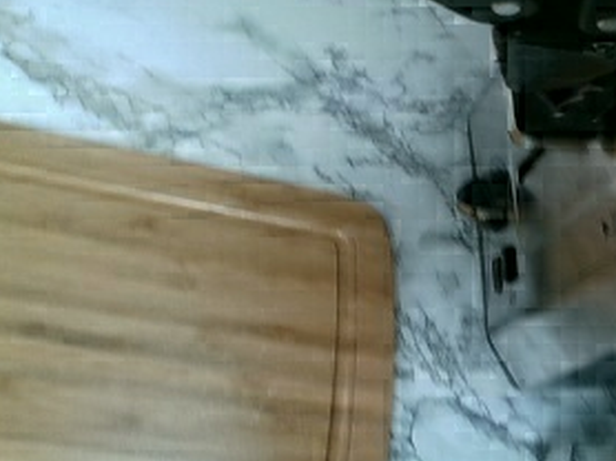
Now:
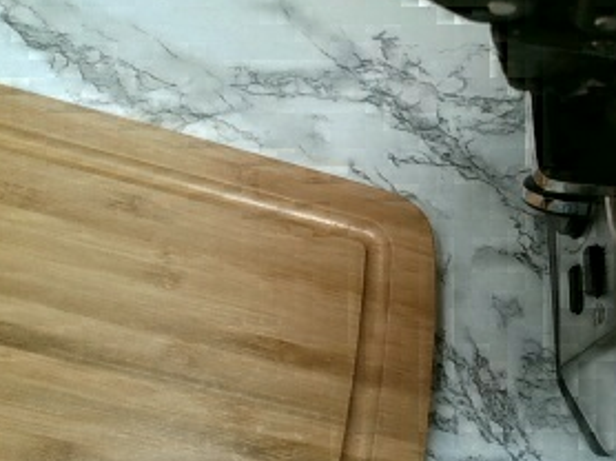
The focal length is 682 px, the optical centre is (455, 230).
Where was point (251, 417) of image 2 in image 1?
[262, 384]
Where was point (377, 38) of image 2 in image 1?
[328, 52]
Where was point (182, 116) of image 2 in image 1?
[172, 134]
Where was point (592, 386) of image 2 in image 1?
[509, 348]
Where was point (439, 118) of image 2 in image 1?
[385, 122]
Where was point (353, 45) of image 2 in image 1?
[308, 60]
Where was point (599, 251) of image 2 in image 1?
[512, 253]
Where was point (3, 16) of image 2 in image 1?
[3, 52]
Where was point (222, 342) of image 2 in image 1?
[234, 329]
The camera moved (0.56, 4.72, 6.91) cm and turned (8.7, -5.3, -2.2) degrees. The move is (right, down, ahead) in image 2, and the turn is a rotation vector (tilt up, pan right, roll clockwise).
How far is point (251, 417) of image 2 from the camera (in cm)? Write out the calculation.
Same point in image 1: (262, 384)
Lens distortion: small
With the camera's turn undone = (262, 384) rotated by (-8.7, 5.3, 2.2) degrees = (314, 486)
Parallax in y = 486 - 417 = 69 px
Pixels from centre = 486 - 230 = 256 px
Depth = (focal length * move down - pixels from centre * move ahead) / parallax = (682 * 4.72 - 256 * 6.91) / 69 = (3219.04 - 1768.96) / 69 = 1450.08 / 69 = 21.0 cm
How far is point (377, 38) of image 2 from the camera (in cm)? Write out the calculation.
Same point in image 1: (328, 52)
Lens distortion: small
With the camera's turn undone = (328, 52) rotated by (-8.7, 5.3, 2.2) degrees = (400, 157)
Parallax in y = 157 - 38 = 119 px
Pixels from centre = 157 - 230 = -73 px
Depth = (focal length * move down - pixels from centre * move ahead) / parallax = (682 * 4.72 - (-73) * 6.91) / 119 = (3219.04 - (-504.43)) / 119 = 3723.47 / 119 = 31.3 cm
